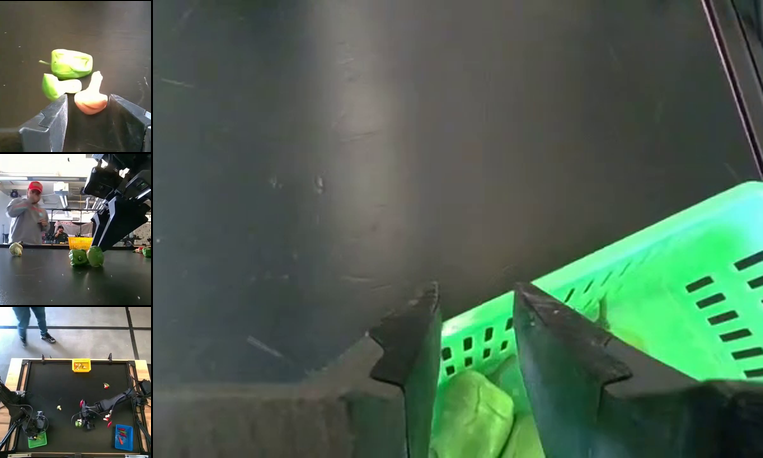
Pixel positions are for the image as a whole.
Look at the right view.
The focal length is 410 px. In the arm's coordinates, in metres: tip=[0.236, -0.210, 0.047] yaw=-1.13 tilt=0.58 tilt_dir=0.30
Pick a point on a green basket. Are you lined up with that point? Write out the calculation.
Green basket: at (696, 305)
Where the gripper would land: (460, 310)
Error right in the picture ≈ 0.082 m
Error up in the picture ≈ 0.001 m
Picture right, in the arm's axes = (cos(yaw), sin(yaw)) = (cos(-1.13), sin(-1.13)) = (0.427, -0.904)
Picture up, in the arm's axes = (-sin(yaw), cos(yaw)) = (0.904, 0.427)
Move = error right × picture right + error up × picture up = 0.082 × (0.427, -0.904) + 0.001 × (0.904, 0.427) = (0.036, -0.074) m
Goal = tip + move = (0.236, -0.210) + (0.036, -0.074) = (0.272, -0.284) m
Distance to move = √(0.036² + (-0.074)²) = 0.082 m
Lined up (within 0.02 m)? 0.082 ≥ 0.02, so no
